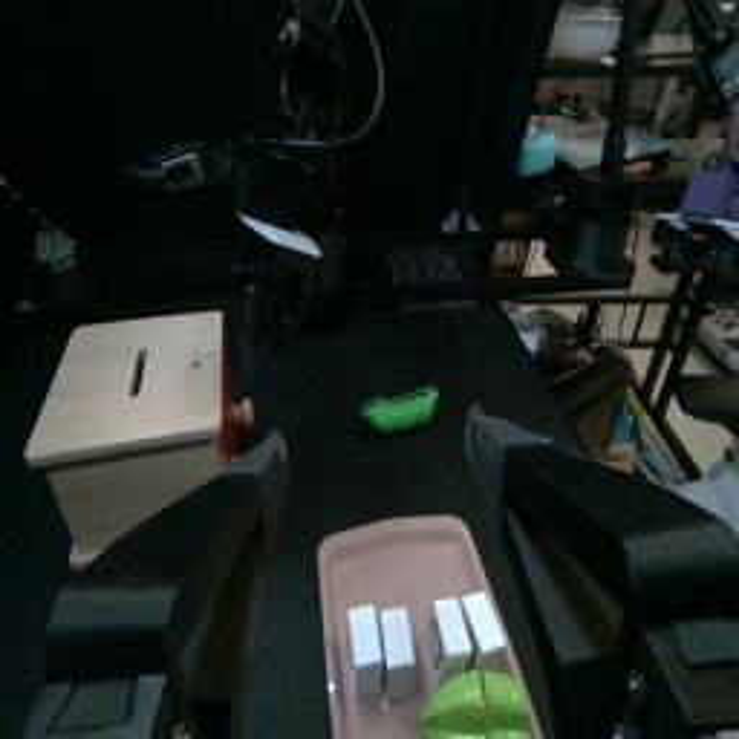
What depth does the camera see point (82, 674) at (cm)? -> 6.8 cm
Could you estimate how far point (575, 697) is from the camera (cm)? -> 9.9 cm
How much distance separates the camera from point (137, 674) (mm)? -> 69 mm
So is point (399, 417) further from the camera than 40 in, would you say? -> no
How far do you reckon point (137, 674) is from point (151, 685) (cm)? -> 0.3 cm
